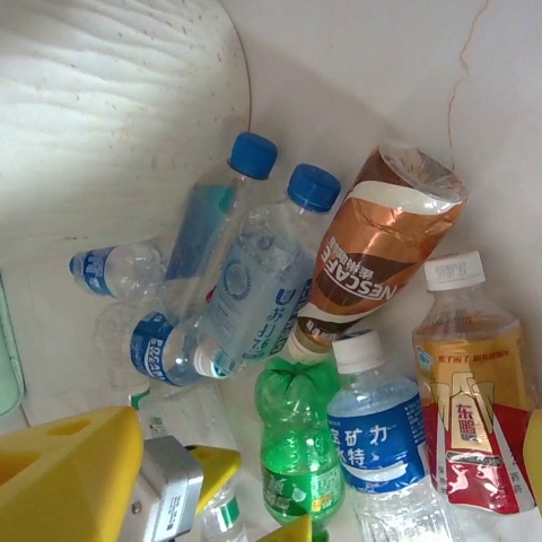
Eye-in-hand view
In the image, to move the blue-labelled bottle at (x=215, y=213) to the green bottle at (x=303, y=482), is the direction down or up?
down
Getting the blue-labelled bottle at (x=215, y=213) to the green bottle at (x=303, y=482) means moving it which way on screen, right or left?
right
